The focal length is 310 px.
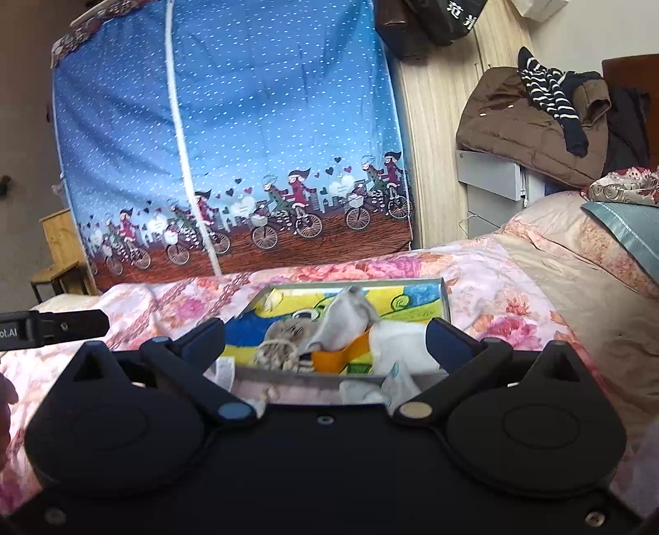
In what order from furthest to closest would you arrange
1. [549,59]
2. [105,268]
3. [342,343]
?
[105,268] → [549,59] → [342,343]

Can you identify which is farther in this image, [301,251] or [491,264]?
[301,251]

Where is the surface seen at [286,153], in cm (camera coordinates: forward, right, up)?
(102.0, -14.3, 34.8)

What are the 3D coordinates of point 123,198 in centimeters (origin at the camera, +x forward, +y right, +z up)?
(101.5, -81.9, 22.3)

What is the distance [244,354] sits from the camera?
43.8cm

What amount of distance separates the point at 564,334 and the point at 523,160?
51.9 cm

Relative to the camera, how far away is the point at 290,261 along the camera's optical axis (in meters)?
1.162

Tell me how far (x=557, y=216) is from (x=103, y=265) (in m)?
1.668

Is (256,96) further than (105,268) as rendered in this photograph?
No

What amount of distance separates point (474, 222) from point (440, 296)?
728 mm

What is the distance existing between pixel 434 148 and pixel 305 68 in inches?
21.95

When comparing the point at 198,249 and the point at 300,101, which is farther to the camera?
the point at 198,249

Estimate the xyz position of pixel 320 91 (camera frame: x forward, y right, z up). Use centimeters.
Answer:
(96.5, -2.6, 56.8)

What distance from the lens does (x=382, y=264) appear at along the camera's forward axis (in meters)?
0.640

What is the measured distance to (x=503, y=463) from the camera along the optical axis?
3.7 cm

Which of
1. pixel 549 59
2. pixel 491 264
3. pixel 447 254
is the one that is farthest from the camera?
pixel 549 59

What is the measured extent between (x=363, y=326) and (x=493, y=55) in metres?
1.196

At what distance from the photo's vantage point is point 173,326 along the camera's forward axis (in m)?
0.547

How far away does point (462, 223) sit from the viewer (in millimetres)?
1163

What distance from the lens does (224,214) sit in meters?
1.062

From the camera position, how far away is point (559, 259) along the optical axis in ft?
1.693

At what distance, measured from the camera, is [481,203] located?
0.992 metres

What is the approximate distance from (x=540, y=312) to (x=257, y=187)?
3.051ft
